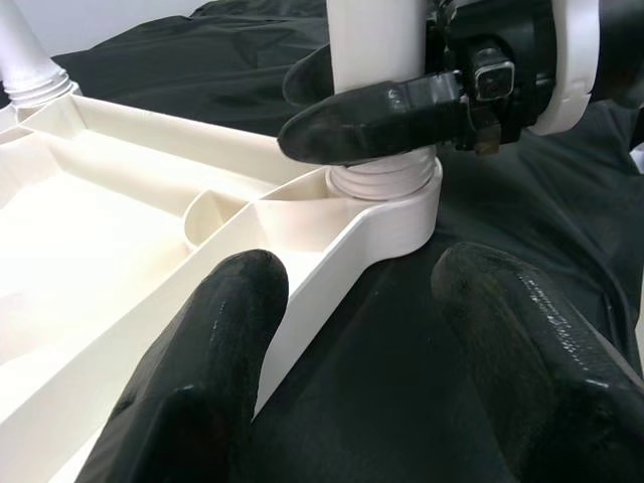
<question>Does the camera see the spot at pixel column 75, row 120 at a greater distance than the spot at pixel column 84, row 310?</question>
<answer>Yep.</answer>
<question>Does the camera see the spot at pixel column 490, row 271 at a greater distance than the spot at pixel column 595, row 158?</question>
<answer>Nope.</answer>
<question>Does the camera see the spot at pixel column 201, row 76 at a greater distance than the spot at pixel column 417, row 431?</question>
<answer>Yep.</answer>
<question>What's the depth of the spot at pixel column 204, row 351 in this frame?</question>
<answer>Approximately 6.1 cm.</answer>
<question>What's the straight distance from the spot at pixel column 84, row 310 over to the spot at pixel column 490, row 271?</question>
<answer>Approximately 17.3 cm.</answer>
